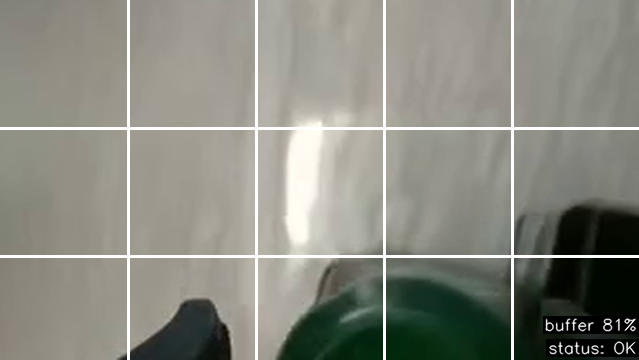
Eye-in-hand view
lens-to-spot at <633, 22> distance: 217 millimetres
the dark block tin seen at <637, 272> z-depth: 133 millimetres
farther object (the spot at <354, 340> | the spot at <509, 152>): The spot at <509, 152>
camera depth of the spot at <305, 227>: 228 millimetres
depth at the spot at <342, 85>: 230 millimetres
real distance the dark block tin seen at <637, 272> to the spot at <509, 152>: 90 millimetres
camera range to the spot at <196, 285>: 233 millimetres
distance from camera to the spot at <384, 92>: 227 millimetres
